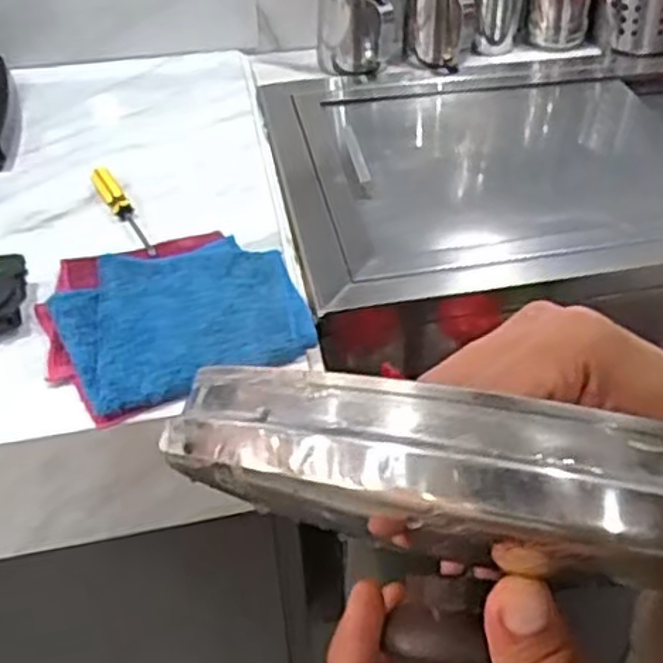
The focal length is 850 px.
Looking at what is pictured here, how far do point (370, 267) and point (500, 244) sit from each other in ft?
0.380

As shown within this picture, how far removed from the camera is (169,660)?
946 millimetres

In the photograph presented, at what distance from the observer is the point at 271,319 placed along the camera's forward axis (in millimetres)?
621

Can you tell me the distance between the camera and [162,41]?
97.7 centimetres

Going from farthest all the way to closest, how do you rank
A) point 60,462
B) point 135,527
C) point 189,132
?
point 189,132
point 135,527
point 60,462

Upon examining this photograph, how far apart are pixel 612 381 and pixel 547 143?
83.9 cm

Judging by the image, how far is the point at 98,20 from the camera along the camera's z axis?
3.096ft

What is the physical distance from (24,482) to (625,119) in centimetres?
80.8

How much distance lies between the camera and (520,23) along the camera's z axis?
0.990 meters

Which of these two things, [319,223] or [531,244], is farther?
[319,223]

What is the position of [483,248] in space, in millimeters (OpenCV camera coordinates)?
(130, -73, 713)

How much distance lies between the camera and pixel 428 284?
675 mm

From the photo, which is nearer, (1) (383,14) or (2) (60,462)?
(2) (60,462)

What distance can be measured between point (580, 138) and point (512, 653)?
35.53 inches

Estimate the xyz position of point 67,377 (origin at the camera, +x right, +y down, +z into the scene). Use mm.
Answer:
(-182, 29, 604)

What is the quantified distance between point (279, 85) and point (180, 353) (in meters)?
0.430

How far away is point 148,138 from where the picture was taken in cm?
86.0

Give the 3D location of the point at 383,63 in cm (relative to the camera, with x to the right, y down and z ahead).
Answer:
(5.9, -31.0, 94.1)

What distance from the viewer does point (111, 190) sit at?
29.61 inches

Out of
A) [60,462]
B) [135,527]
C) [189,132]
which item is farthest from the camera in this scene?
[189,132]

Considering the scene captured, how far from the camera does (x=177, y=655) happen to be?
0.945 metres

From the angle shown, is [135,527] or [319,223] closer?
[135,527]

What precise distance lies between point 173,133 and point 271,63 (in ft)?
0.622
